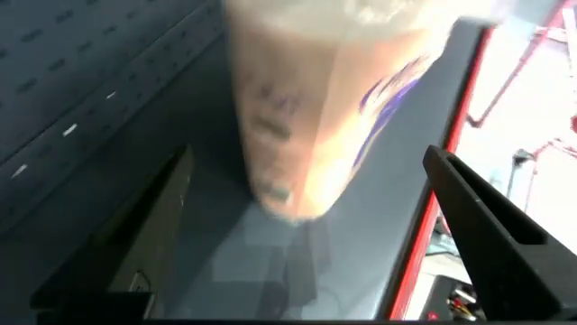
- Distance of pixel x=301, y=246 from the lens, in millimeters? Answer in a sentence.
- The camera sees pixel x=301, y=246 at a depth of 244 millimeters.
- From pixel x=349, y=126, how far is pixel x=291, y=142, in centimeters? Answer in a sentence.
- A straight line from pixel x=349, y=126 to pixel x=291, y=142 would be 3.0 centimeters long.
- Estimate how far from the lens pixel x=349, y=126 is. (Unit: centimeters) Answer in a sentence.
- Pixel x=349, y=126 has a depth from the camera of 13.8 centimeters.
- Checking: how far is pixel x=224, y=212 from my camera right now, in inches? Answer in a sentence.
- Pixel x=224, y=212 lies at roughly 10.3 inches from the camera.
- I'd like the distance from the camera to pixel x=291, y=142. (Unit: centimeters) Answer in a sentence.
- Seen from the camera, pixel x=291, y=142 lies at a depth of 15.0 centimeters.
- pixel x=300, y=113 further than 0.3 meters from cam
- no
